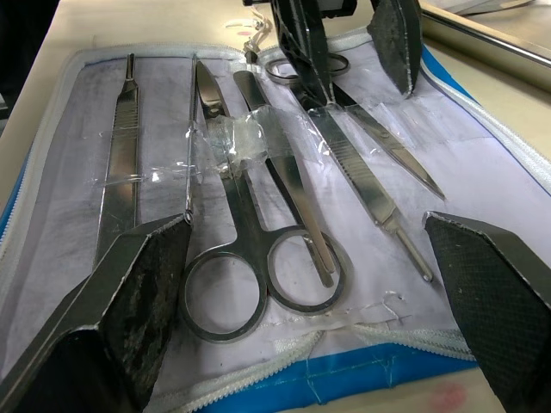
(1) Give me the depth of point (112, 178).
a) 2.6 inches
b) 4.5 inches
Solution: b)
(2) Give me the range from the camera to the instruments at (250, 214).
a) 4.2 inches
b) 9.1 inches
c) 19.9 inches
Solution: a)
(3) camera to point (263, 396) distance pls
a) 3.0 inches
b) 4.8 inches
Solution: a)
(4) For this image, determine the depth of point (479, 159).
a) 4.8 inches
b) 0.8 inches
c) 2.7 inches
d) 1.5 inches
Solution: a)
(5) Range to point (268, 366)?
a) 1.5 inches
b) 3.1 inches
Solution: b)
(6) How much farther from the camera is point (341, 307) than point (102, 268)?
a) 1.9 inches
b) 0.9 inches
Solution: b)
(7) Compute the depth of point (162, 354) in camera coordinates.
a) 6.3 inches
b) 3.0 inches
Solution: b)
(8) Distance of point (112, 178) relative to the instruments at (250, 214)?
a) 3.3 inches
b) 1.9 inches
c) 1.1 inches
Solution: b)
